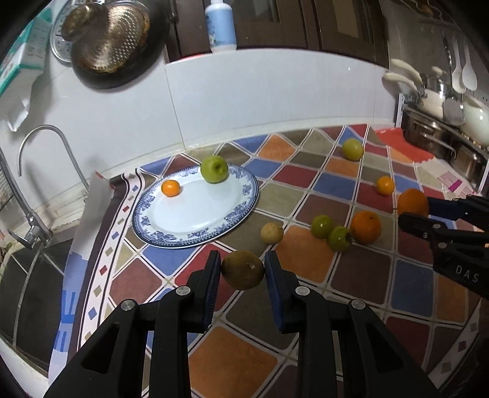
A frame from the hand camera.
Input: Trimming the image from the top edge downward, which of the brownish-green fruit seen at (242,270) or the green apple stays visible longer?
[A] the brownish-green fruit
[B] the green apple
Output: A
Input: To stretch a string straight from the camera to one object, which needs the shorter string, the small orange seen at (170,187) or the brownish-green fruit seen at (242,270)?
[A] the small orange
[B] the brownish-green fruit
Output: B
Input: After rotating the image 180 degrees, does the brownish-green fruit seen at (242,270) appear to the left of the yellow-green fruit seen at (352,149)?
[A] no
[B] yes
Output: A
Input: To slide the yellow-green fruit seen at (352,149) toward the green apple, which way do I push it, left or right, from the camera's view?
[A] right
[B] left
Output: B
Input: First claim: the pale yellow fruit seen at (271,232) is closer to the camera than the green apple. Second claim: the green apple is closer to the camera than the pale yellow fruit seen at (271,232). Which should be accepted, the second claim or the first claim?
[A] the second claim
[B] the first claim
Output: B
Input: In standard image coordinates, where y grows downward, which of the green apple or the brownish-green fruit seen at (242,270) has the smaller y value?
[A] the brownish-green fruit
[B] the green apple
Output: B
